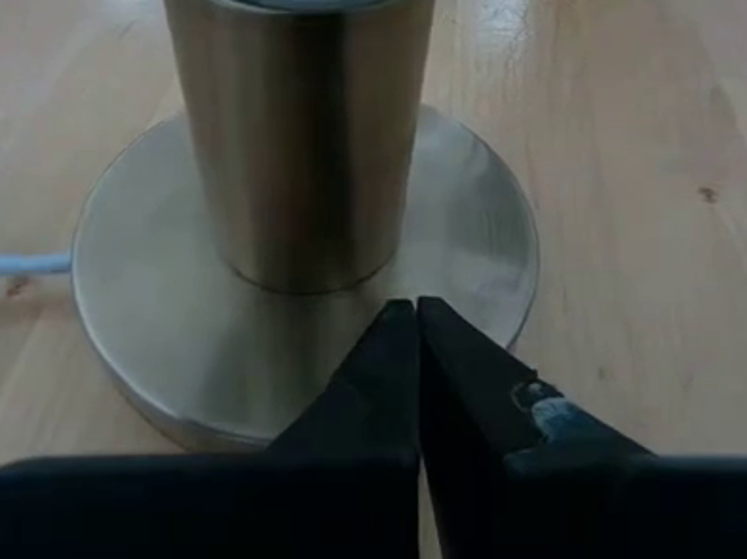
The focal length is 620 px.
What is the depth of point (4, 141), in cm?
17.0
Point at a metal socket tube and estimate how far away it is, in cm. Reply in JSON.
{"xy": [303, 80], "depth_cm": 8.7}
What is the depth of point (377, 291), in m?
0.129
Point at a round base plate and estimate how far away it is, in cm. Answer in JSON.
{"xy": [223, 350], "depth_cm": 11.9}
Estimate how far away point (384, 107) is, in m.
0.098
